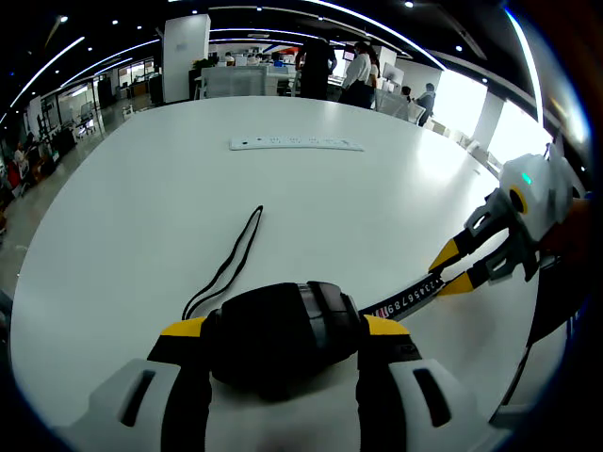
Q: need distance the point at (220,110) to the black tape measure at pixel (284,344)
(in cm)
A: 65.0
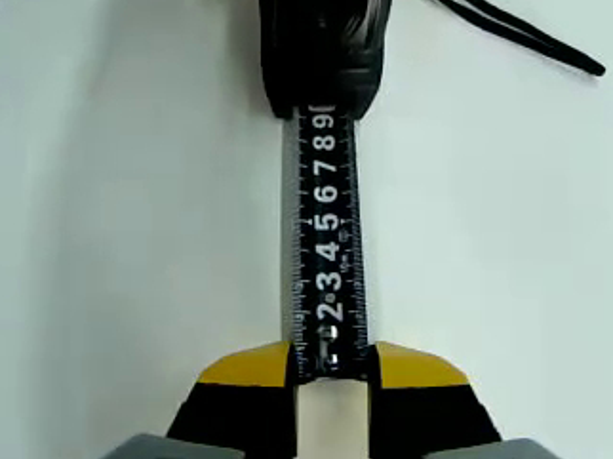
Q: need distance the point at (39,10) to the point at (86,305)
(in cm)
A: 18.3
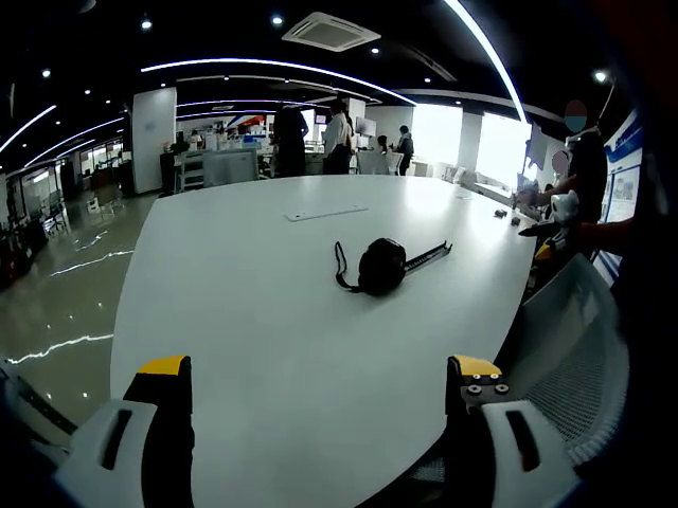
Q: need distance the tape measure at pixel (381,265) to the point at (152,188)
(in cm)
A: 440.0
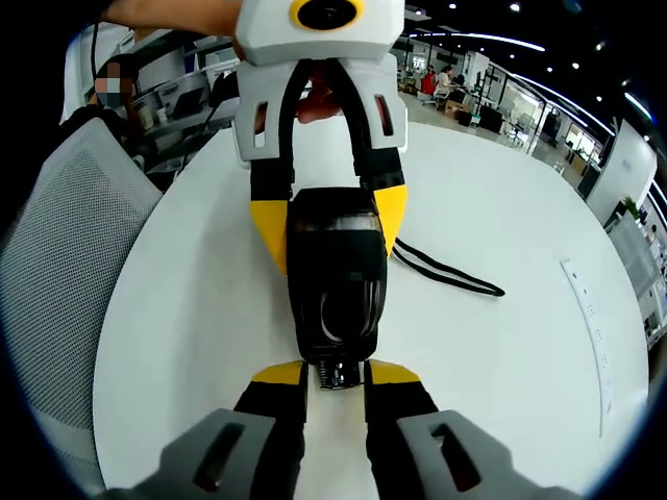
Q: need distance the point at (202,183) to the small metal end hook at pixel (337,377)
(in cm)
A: 29.2
